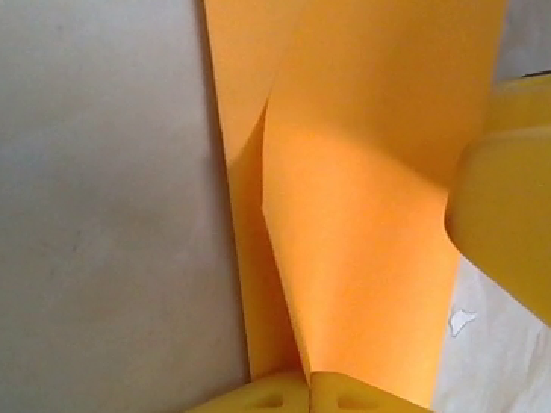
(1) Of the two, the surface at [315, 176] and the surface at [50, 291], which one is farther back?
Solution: Given the surface at [315, 176] and the surface at [50, 291], the farther one from the lens is the surface at [315, 176].
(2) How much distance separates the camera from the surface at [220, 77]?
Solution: The distance between the lens and the surface at [220, 77] is 7 centimeters.
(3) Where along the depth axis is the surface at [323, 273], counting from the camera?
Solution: The depth of the surface at [323, 273] is 9 centimeters.
